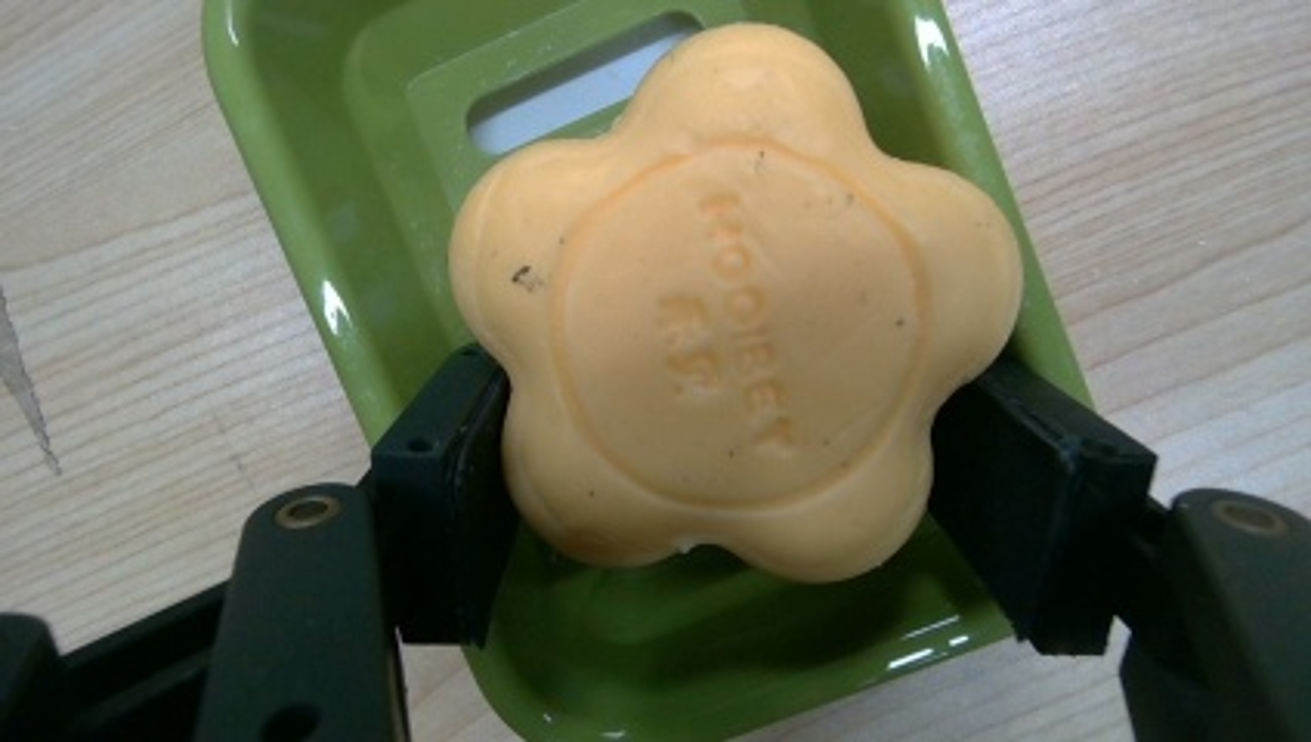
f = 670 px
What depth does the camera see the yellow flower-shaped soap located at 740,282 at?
6.3 centimetres
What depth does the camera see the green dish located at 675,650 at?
11.1 centimetres
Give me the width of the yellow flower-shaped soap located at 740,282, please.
5.6 centimetres
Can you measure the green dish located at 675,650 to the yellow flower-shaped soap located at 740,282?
7.3 centimetres
